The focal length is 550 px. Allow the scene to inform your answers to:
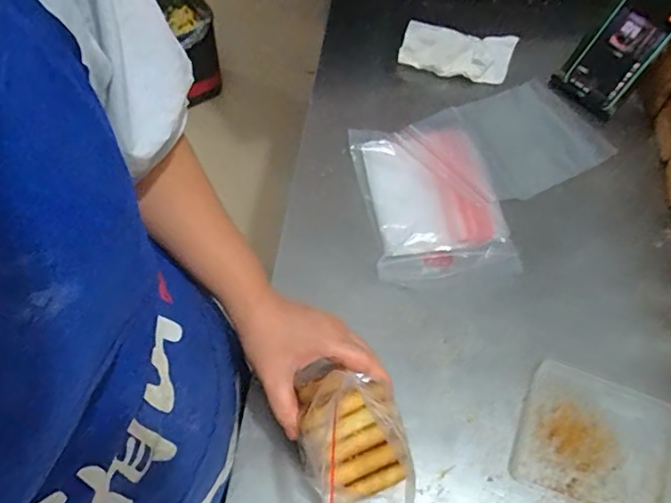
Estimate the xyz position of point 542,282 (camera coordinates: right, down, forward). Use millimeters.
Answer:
(239, 37, 631)

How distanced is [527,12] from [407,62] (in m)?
0.245

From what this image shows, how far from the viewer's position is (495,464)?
520 mm

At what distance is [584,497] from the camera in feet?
1.653

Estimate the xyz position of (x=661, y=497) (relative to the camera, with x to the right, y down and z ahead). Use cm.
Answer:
(31.2, 23.5, 50.8)

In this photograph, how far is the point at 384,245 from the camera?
628mm

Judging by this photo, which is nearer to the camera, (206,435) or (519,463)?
(206,435)

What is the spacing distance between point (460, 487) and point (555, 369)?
0.156m

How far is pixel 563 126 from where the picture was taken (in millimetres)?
741

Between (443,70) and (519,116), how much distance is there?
123 millimetres

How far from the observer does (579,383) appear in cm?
55.0

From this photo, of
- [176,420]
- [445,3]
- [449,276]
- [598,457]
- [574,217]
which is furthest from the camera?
[445,3]

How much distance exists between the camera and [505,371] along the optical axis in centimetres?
56.7

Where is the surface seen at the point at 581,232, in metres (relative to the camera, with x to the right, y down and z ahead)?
(0.303, -0.022, 0.676)

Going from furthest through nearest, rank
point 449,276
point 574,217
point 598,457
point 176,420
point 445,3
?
point 445,3 > point 574,217 > point 449,276 > point 598,457 > point 176,420

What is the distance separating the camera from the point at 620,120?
75.8cm

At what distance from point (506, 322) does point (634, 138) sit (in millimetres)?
348

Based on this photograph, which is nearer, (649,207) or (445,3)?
(649,207)

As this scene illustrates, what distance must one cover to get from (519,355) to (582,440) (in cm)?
10.1

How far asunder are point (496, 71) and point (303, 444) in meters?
0.594

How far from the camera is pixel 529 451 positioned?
52.5cm

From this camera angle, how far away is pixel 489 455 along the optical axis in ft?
1.721

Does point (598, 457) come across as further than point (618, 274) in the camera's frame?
No
